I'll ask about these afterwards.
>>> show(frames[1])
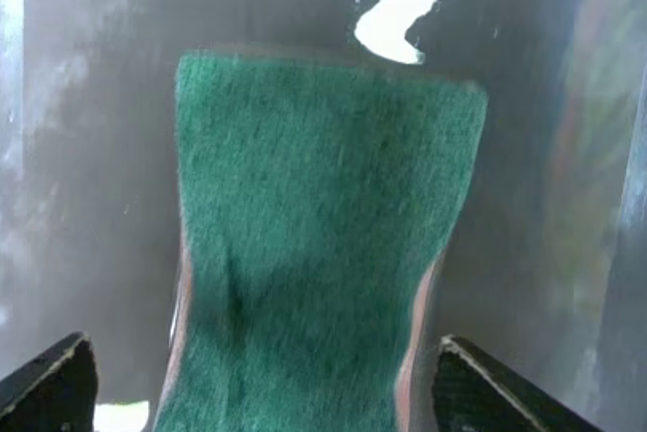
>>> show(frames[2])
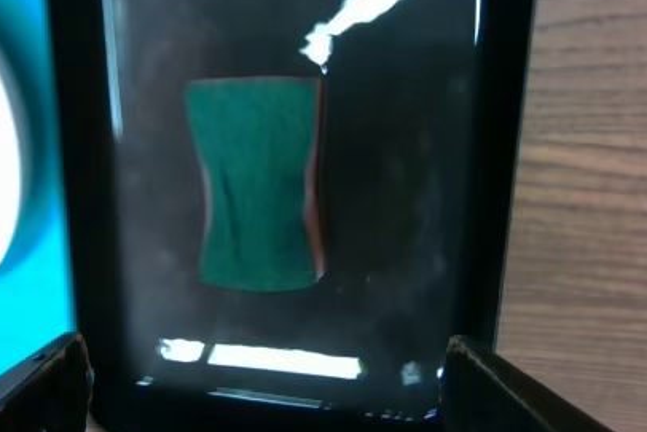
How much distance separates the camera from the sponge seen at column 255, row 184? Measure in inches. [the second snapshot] 10
